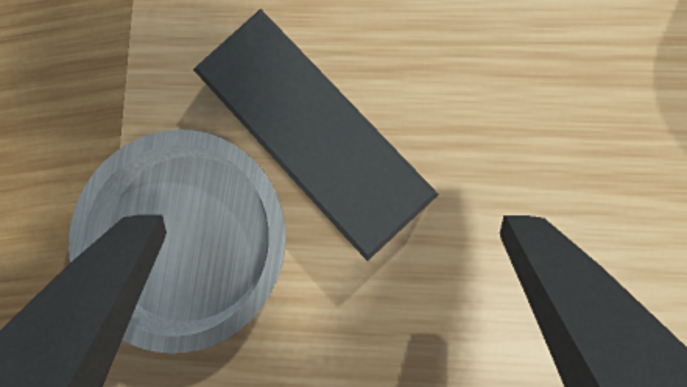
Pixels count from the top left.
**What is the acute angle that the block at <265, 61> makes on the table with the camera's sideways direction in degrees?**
47

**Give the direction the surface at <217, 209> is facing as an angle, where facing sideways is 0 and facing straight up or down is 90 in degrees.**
90

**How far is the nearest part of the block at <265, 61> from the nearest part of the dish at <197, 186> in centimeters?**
0.4

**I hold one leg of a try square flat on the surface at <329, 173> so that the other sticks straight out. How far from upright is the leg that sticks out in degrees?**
0

